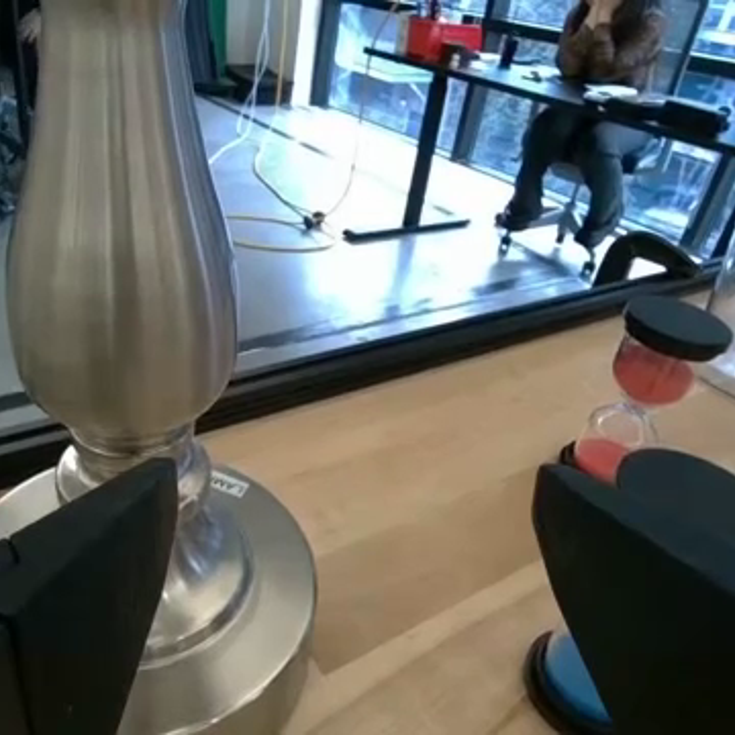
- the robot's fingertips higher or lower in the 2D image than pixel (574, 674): higher
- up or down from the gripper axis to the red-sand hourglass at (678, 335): down
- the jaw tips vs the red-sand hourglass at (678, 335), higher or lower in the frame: lower
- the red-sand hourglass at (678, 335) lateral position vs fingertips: 15.8 cm to the right
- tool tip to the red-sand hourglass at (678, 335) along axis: 18.0 cm
